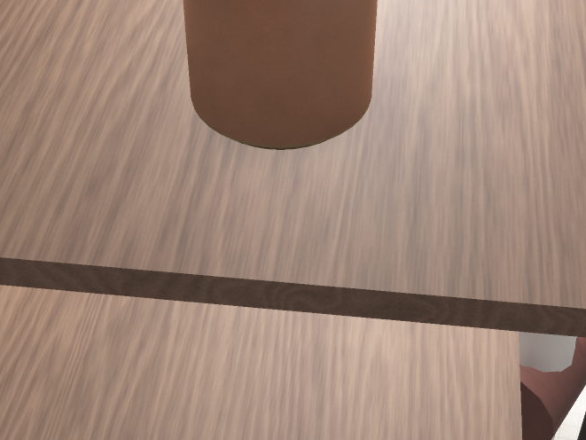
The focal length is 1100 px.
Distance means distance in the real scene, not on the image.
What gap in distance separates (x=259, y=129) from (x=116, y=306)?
22.4cm

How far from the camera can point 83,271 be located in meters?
0.28

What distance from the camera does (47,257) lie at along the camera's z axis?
0.913 feet

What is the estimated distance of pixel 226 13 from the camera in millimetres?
278

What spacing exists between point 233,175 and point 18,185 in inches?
2.30

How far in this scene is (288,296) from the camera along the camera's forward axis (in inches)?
10.84

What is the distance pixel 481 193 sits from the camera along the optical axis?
296 mm

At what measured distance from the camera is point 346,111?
304 millimetres

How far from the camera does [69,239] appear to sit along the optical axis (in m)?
0.28

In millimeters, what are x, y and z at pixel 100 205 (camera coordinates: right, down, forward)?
(-51, -4, 293)

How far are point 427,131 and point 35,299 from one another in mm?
254

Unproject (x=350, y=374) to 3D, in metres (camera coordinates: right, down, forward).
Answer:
(0.025, 0.066, 0.473)

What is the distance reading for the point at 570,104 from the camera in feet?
1.06

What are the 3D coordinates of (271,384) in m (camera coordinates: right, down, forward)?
(-0.009, 0.070, 0.469)

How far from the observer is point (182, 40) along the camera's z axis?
1.144 ft
